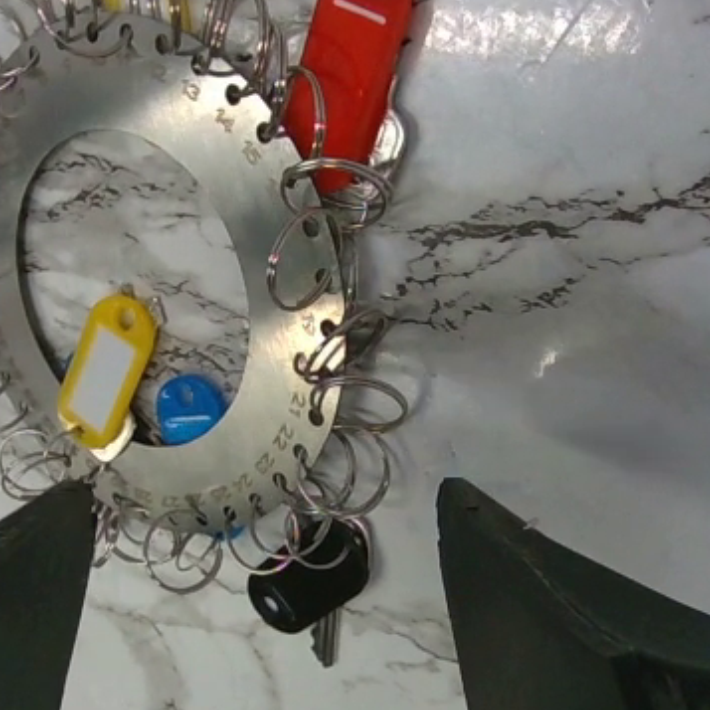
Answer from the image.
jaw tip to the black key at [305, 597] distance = 67 mm
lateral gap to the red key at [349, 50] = 18 mm to the right
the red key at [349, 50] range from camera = 154 mm
